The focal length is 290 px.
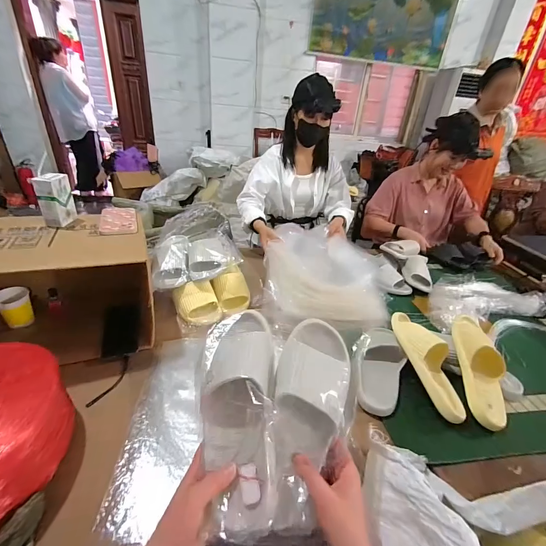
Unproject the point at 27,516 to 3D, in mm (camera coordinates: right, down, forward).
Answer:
(-343, 340, 399)

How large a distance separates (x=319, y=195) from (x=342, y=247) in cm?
47.5

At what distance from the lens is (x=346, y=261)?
1027 millimetres

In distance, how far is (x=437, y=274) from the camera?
1.275 meters

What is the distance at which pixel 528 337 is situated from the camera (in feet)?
3.018

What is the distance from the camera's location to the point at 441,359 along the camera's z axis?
68.9 centimetres

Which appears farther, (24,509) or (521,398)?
(521,398)

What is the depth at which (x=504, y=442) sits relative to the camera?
635 millimetres

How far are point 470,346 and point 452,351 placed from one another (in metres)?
0.043

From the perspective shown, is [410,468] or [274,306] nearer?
[410,468]

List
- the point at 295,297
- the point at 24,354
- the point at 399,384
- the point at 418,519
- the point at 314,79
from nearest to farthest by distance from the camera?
the point at 418,519 < the point at 24,354 < the point at 399,384 < the point at 295,297 < the point at 314,79

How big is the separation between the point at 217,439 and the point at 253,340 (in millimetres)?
135

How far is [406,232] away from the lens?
1.517 meters

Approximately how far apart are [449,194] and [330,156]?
814mm

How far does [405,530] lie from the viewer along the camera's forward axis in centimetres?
40.5

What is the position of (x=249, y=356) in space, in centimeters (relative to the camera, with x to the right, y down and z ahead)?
(-3.2, 11.3, 38.8)

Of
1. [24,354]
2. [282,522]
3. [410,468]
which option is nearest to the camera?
[282,522]

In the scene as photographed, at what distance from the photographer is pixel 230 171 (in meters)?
2.647

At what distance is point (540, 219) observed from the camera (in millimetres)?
1903

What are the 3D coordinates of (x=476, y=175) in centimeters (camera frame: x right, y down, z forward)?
(134.5, -64.7, 191.0)

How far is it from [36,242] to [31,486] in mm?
461

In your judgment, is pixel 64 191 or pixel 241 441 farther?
pixel 64 191

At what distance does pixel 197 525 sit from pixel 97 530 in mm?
197
